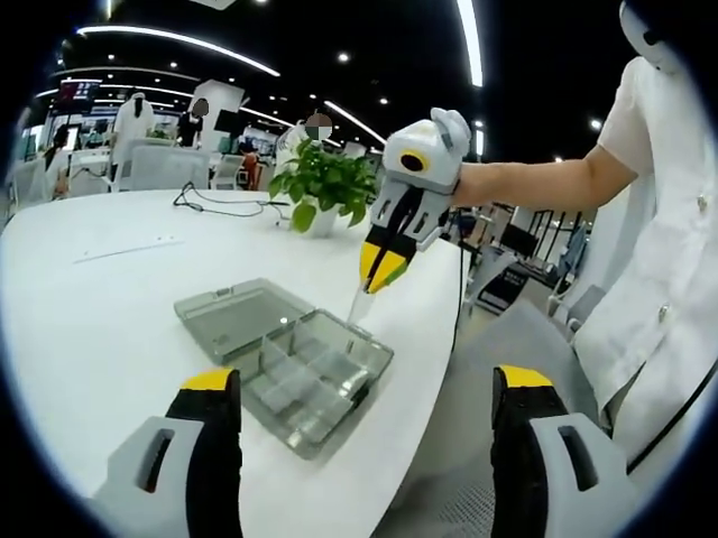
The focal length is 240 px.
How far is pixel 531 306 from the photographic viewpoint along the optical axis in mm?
287

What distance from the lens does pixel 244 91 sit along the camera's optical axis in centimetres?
361.5

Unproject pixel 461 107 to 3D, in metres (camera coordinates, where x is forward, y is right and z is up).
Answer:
(3.033, 1.636, 2.689)

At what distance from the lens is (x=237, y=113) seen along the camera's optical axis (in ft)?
9.002

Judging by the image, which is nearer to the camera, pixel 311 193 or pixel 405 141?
pixel 405 141

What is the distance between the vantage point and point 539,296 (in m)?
2.262

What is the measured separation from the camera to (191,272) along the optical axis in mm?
332

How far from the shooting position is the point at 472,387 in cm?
26.1

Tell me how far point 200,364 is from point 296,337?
0.410 feet

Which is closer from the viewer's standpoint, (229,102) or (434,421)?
(434,421)

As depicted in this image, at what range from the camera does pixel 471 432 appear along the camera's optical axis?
193 mm

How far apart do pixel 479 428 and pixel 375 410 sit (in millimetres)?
121

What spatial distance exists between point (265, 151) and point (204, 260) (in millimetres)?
4960

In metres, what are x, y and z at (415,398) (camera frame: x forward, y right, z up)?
(0.262, 0.066, -0.166)

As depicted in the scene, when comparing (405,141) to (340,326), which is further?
(340,326)

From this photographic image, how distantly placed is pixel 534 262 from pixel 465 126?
143.15 inches

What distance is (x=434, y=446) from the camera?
0.200 meters

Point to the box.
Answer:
(336, 406)
